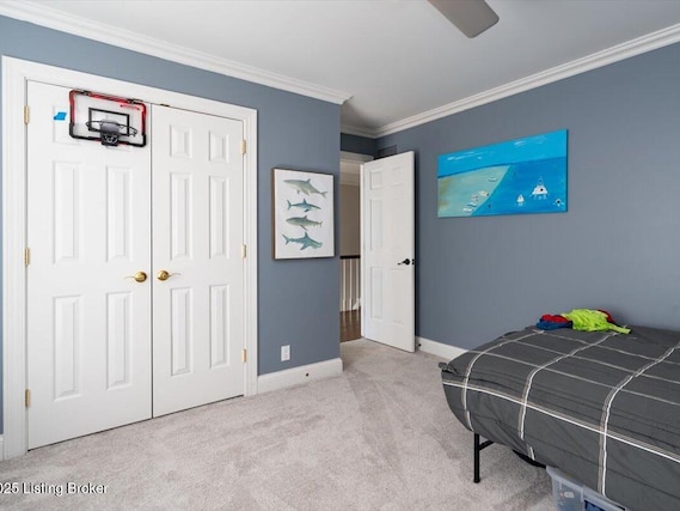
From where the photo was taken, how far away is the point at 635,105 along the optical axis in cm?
250

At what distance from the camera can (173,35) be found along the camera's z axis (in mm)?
2504

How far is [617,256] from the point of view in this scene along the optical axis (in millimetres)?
2614

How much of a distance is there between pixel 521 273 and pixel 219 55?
9.80 feet

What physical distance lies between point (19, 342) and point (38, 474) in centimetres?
72

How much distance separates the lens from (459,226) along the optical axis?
3.72 meters

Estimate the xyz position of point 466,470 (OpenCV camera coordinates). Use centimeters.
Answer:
(67, 113, 194)

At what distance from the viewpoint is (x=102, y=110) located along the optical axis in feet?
7.98

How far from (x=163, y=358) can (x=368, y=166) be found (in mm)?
3021

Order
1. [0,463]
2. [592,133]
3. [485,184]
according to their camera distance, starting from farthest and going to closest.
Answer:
1. [485,184]
2. [592,133]
3. [0,463]

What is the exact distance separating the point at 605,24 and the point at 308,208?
2.42 metres

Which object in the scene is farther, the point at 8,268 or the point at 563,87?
the point at 563,87

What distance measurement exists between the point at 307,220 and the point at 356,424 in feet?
5.52

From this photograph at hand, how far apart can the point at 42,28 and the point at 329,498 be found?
305 centimetres

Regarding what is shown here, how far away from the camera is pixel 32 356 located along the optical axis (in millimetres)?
2278

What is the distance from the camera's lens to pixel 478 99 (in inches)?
137

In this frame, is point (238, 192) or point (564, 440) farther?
point (238, 192)

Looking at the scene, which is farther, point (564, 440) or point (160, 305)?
point (160, 305)

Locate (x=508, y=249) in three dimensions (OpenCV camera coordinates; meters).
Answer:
(1.52, -0.05, 3.31)

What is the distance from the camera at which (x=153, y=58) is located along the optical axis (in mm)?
2624

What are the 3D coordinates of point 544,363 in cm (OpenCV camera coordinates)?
(96, 50, 171)

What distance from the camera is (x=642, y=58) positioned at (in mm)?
2463

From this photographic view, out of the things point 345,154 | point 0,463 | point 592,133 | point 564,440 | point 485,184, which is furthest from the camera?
point 345,154
